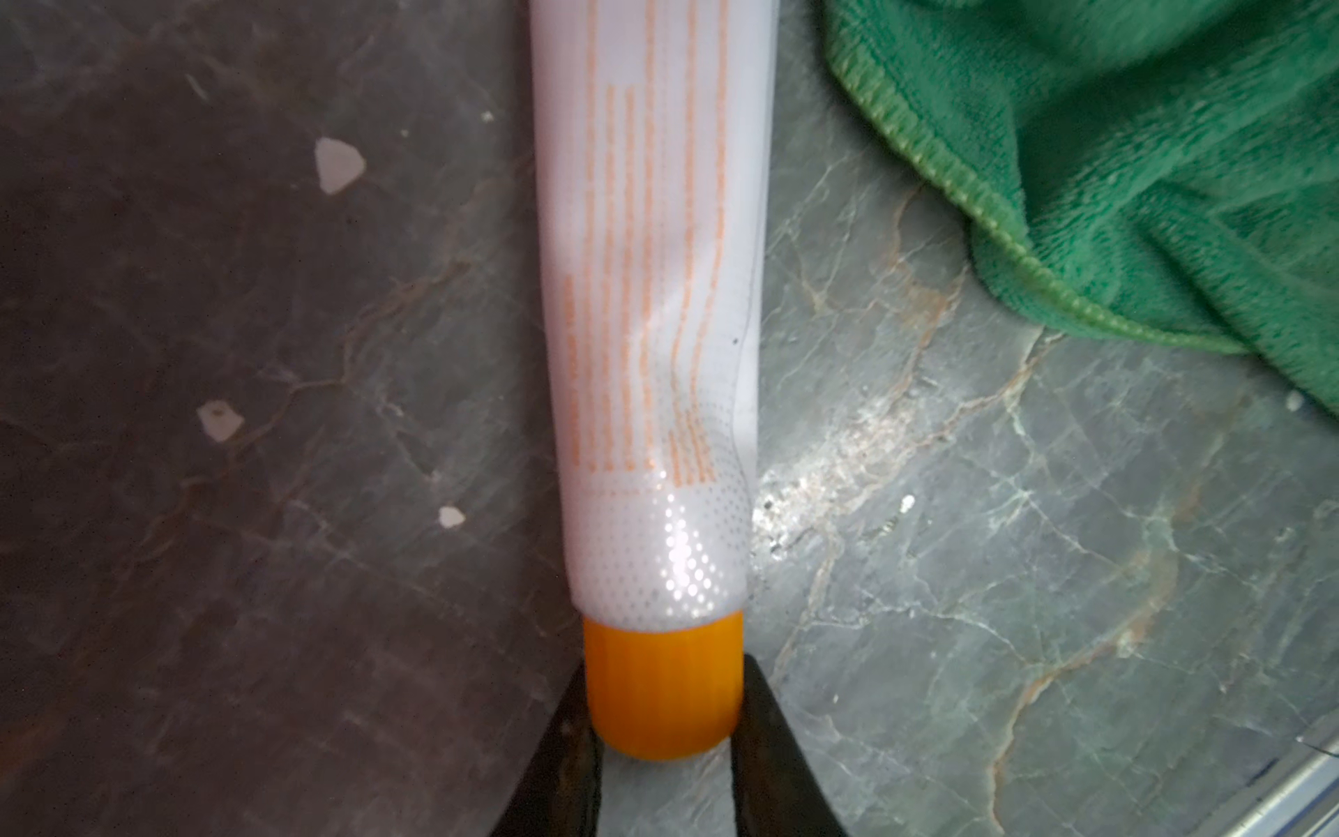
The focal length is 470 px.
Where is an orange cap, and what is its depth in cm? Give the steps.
Pixel: (694, 695)
Edges: (587, 691), (742, 684)
Apparent span = sqrt((742 - 587)^2 + (691 - 684)^2) = 155 px
True span: about 2.5 cm
Depth = focal length * true span / apparent span = 470 * 2.5 / 155 = 7.6 cm
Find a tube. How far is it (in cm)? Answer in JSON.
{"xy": [653, 74], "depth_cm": 7.1}
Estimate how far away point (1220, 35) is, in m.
0.080
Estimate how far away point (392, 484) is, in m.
0.090
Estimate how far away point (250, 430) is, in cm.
8.6
